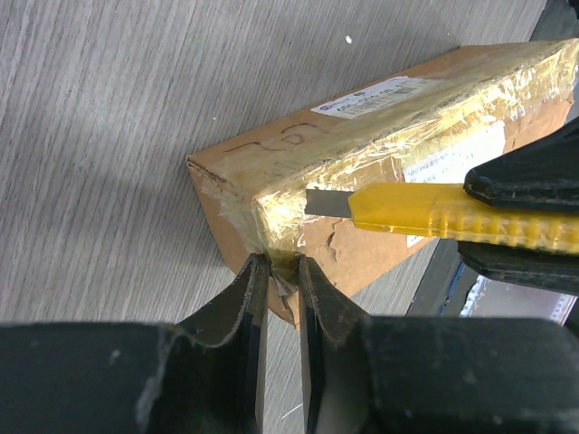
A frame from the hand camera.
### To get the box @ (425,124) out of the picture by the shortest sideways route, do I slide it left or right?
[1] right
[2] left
1

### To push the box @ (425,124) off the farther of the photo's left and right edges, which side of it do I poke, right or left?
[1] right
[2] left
1

